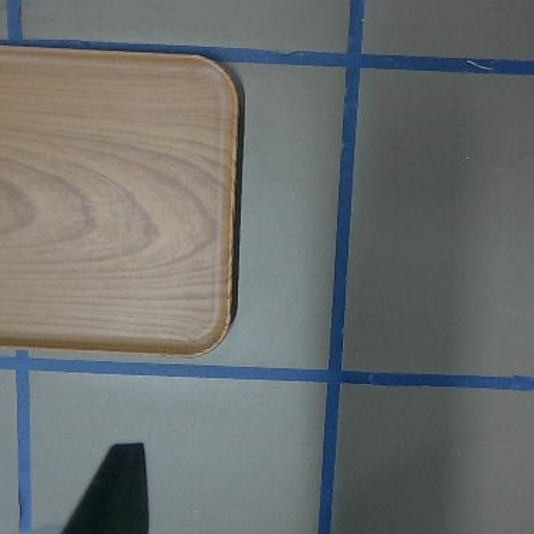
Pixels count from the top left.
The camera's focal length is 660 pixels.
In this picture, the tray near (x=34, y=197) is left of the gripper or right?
Left
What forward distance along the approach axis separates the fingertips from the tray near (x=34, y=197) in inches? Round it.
13 inches
